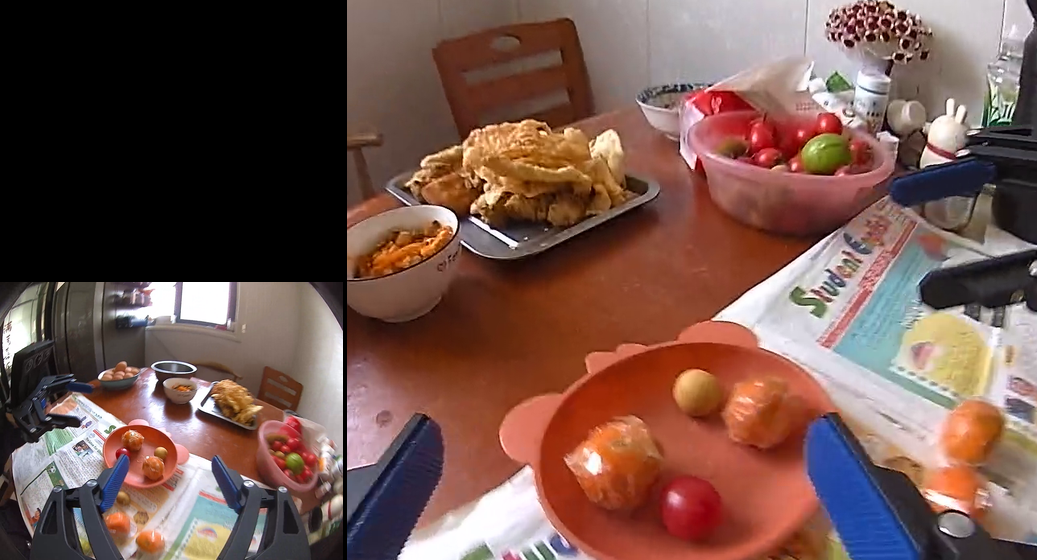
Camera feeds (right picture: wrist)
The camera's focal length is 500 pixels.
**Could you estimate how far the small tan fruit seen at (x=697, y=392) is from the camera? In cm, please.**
Approximately 26.4 cm.

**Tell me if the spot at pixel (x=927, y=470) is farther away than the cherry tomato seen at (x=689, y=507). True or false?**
true

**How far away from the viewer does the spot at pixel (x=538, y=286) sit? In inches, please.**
It's about 14.9 in away.

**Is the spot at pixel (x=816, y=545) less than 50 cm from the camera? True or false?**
true

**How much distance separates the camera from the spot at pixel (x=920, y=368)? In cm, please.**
Close to 31.7 cm.

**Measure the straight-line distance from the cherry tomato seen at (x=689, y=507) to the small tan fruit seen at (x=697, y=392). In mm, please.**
About 74 mm.

